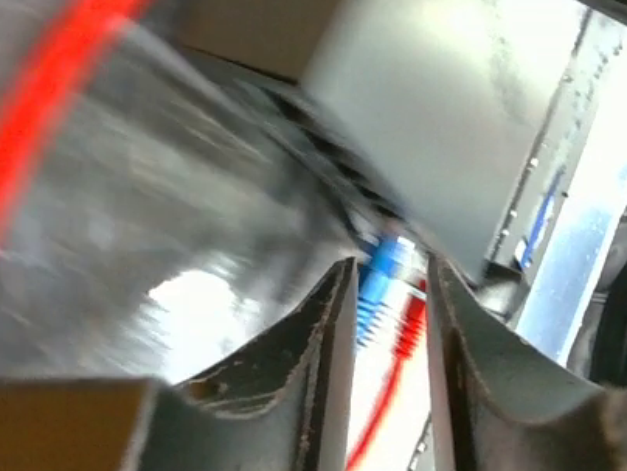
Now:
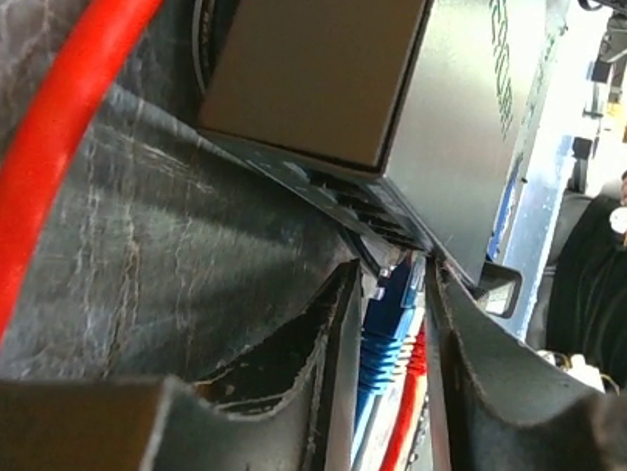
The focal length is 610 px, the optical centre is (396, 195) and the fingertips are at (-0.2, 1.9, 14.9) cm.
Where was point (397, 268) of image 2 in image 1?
[385, 240]
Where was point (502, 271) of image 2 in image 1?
[504, 270]
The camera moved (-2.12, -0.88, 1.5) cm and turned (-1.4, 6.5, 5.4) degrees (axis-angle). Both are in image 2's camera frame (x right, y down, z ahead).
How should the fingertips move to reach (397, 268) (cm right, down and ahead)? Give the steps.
Match in image 1: (385, 240)
Lens distortion: small
Without the rotation = (385, 240) rotated by (1.4, -6.5, -5.4) degrees = (319, 229)
Parallax in x = 319 - 397 = -78 px
Pixels from centre = 319 - 396 = -77 px
Depth = (focal length × move right - pixels from centre × move ahead) / parallax = (610 × (-2.12) - (-77) × 1.5) / (-78) = (-1293.2 - (-115.5)) / (-78) = -1177.7 / (-78) = 15.1 cm
Right of the camera = (x - centre x) × depth / focal length = (397 - 396) × 15.1 / 610 = 0.0 cm
Down from the camera = (y - centre y) × depth / focal length = (268 - 195) × 15.1 / 610 = 1.8 cm
Offset = (right, down, depth) - fingertips = (0.0, 1.8, 15.1) - (-0.2, 1.9, 14.9) = (0.2, -0.1, 0.2) cm
Between the fingers? yes
